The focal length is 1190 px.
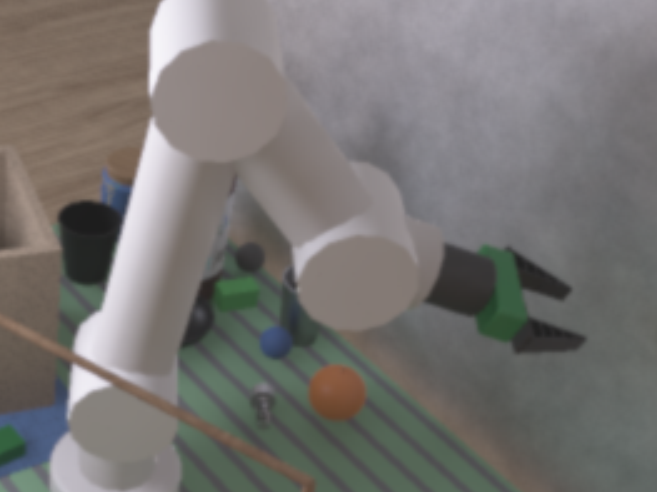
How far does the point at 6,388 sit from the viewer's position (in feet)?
4.120

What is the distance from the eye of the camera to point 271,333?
55.89 inches

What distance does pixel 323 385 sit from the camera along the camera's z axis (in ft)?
4.399

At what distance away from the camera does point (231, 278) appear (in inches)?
61.17

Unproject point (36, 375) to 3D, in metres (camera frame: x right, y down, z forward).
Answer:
(-0.317, 0.140, 1.264)

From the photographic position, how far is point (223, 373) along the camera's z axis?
140.3 cm

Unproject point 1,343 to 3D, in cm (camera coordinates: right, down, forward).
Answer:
(-34.2, 10.1, 121.5)

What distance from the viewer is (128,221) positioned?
3.335 ft

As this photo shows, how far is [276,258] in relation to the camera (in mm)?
1612

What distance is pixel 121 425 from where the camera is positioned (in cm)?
109.7

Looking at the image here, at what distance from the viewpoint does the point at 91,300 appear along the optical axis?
1.465 meters
